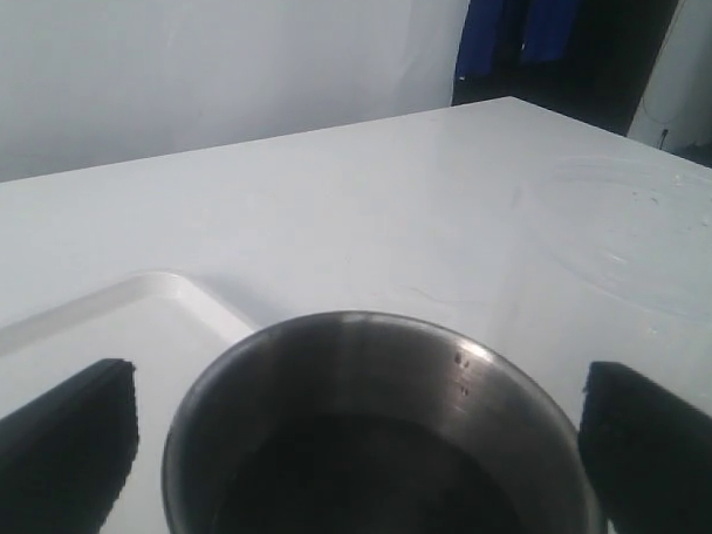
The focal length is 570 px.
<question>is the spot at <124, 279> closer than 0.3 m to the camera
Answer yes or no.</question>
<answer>no</answer>
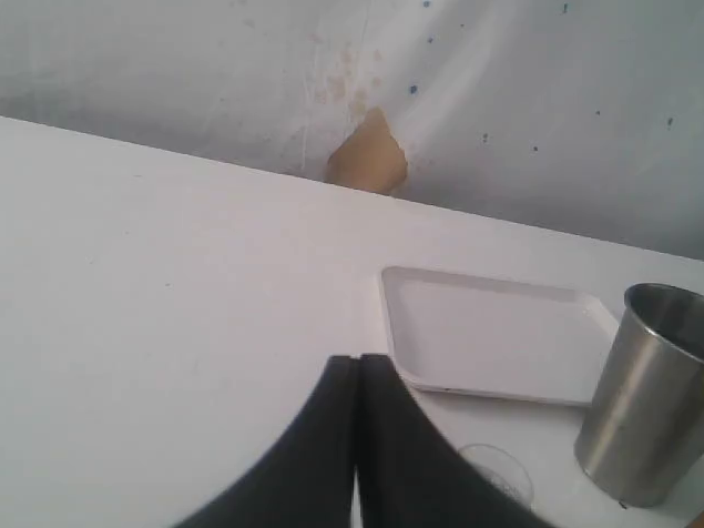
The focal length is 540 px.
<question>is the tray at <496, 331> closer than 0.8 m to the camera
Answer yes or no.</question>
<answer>yes</answer>
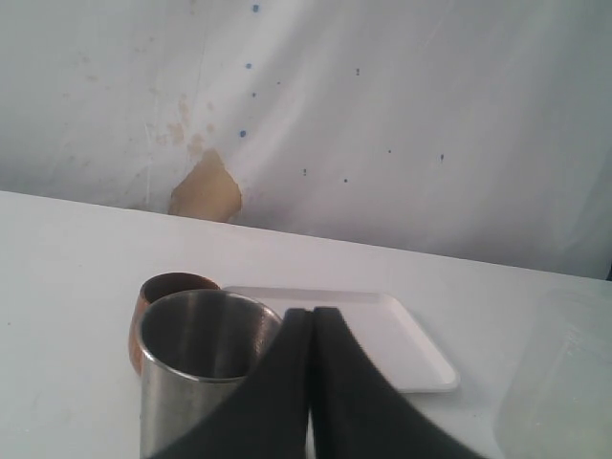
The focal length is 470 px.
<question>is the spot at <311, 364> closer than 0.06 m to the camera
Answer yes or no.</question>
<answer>no</answer>
